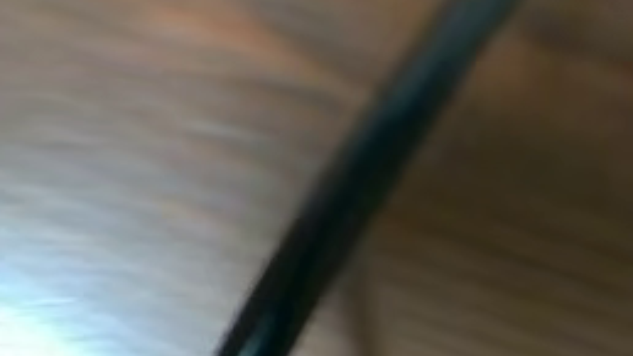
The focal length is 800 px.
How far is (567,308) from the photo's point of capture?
0.14 meters

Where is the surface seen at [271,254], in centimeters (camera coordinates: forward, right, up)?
(14.3, -0.9, -1.4)

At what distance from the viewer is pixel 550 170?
0.14m

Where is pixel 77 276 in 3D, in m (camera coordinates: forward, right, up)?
(0.142, -0.044, -0.018)

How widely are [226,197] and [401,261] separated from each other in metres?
0.03

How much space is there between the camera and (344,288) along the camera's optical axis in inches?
5.63

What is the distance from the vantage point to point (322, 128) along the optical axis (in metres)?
0.14

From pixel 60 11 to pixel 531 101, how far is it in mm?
83

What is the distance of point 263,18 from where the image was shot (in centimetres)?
14.1

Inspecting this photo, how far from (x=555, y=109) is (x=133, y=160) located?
7.2 centimetres

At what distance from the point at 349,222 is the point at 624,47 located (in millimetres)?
53

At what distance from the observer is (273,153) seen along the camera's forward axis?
0.465 feet

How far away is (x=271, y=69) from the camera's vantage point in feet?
0.46

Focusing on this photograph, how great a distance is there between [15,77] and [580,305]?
106mm

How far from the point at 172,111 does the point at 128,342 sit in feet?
0.14

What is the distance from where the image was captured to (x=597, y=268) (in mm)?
144

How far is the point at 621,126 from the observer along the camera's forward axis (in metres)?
0.14

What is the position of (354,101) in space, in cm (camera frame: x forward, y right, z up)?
(14.2, 0.6, 1.3)
